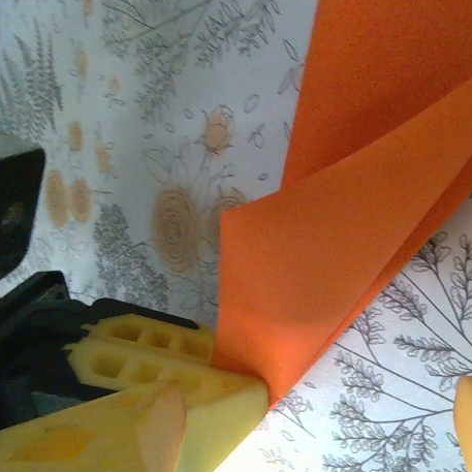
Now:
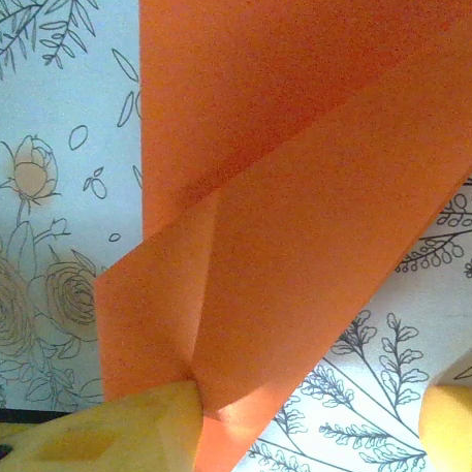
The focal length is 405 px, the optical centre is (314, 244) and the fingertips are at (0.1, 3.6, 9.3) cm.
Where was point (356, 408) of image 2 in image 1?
[427, 322]
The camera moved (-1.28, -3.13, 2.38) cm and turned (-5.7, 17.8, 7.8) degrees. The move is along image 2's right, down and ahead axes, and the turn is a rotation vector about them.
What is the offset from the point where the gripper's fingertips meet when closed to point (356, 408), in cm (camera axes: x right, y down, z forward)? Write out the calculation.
Match in image 1: (427, 322)
Lens distortion: small
With the camera's turn undone = (427, 322) rotated by (5.7, -17.8, -7.8) degrees = (304, 272)
Parallax in y = 272 - 408 = -136 px
Pixels from centre = 272 - 244 = 28 px
Depth = (focal length * move down - pixels from centre * move ahead) / parallax = (405 * (-3.13) - 28 * 2.38) / (-136) = (-1267.65 - 66.64) / (-136) = -1334.29 / (-136) = 9.8 cm
Right of the camera = (x - centre x) * depth / focal length = (356 - 314) * 9.8 / 405 = 1.0 cm
Down from the camera = (y - centre y) * depth / focal length = (408 - 244) * 9.8 / 405 = 4.0 cm
From the fingertips = (right, down, depth) - fingertips = (1.0, 4.0, 9.8) - (0.1, 3.6, 9.3) = (0.9, 0.4, 0.5) cm
Between the fingers? yes
